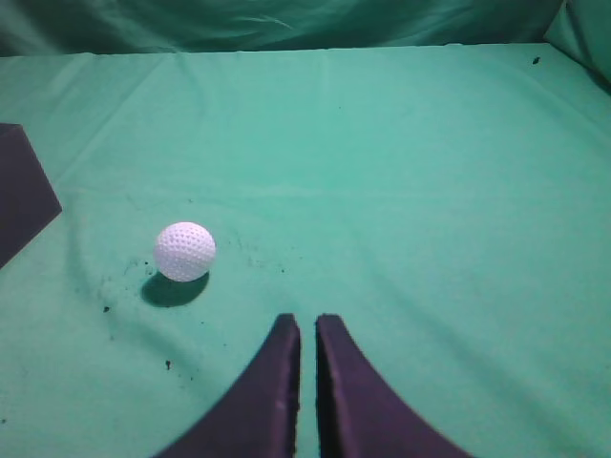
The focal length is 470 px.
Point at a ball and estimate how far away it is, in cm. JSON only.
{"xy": [184, 252], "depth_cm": 29.5}
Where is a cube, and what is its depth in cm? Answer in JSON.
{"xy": [24, 199], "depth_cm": 35.3}
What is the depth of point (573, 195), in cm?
36.1
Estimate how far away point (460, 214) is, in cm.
35.3
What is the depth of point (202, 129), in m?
0.491
